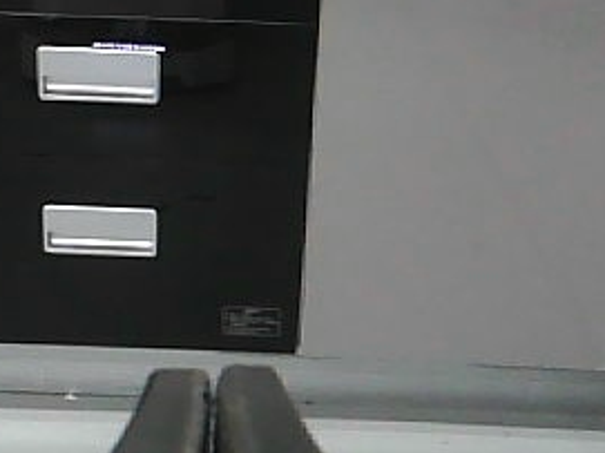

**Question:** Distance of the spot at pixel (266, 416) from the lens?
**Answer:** Approx. 0.10m

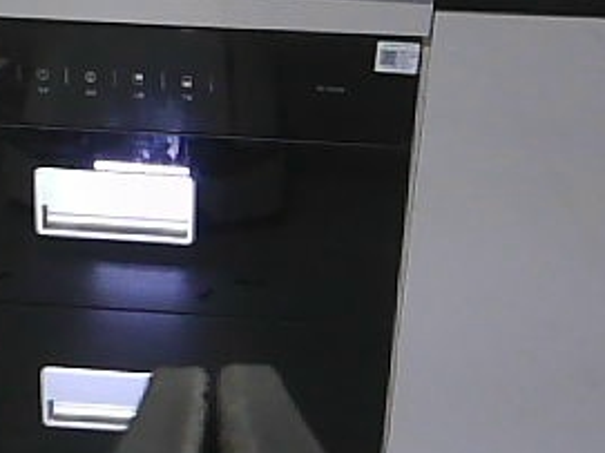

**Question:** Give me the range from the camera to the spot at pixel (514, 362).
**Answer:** Approx. 1.23m

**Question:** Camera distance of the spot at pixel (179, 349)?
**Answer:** Approx. 1.24m

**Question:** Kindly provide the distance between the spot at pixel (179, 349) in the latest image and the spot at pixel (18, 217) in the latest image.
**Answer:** Approx. 0.23m

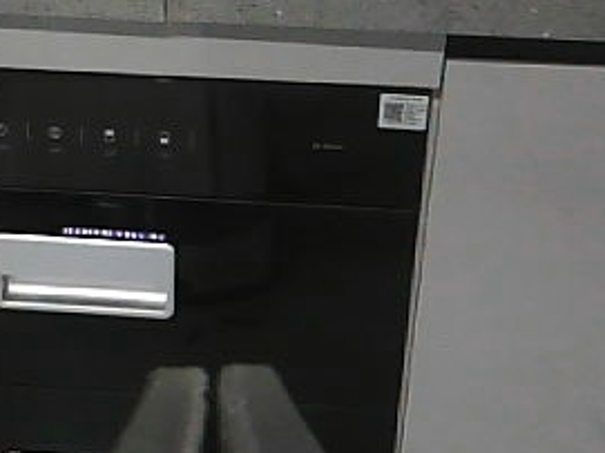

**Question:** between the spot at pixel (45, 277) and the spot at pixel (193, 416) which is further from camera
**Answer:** The spot at pixel (45, 277)

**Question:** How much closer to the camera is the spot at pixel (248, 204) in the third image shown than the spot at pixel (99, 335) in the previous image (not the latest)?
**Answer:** 0.27m

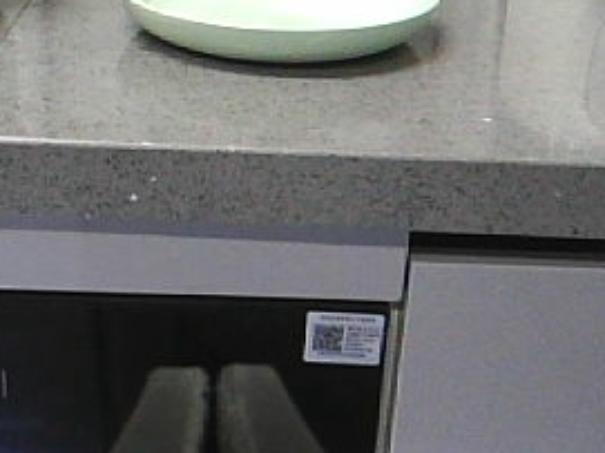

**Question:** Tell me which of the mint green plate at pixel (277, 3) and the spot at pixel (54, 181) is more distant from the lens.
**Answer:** The mint green plate at pixel (277, 3)

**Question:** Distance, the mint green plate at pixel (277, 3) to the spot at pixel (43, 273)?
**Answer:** Approx. 0.26m

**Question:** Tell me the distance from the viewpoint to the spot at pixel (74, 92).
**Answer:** Approx. 0.57m

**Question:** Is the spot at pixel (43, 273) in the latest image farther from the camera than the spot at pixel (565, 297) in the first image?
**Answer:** No

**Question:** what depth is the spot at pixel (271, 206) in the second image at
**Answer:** Approx. 1.15m

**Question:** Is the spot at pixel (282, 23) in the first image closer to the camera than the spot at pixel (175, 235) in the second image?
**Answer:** No

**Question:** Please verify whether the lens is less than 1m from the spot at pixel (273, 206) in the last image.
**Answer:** Yes

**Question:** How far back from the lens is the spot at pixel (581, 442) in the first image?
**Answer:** Approx. 1.70m

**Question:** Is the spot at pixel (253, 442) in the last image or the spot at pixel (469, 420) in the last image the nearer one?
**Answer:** The spot at pixel (253, 442) in the last image

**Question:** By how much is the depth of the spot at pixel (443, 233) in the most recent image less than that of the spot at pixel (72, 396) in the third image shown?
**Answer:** 0.50m

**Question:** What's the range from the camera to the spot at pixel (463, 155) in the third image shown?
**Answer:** Approx. 0.94m

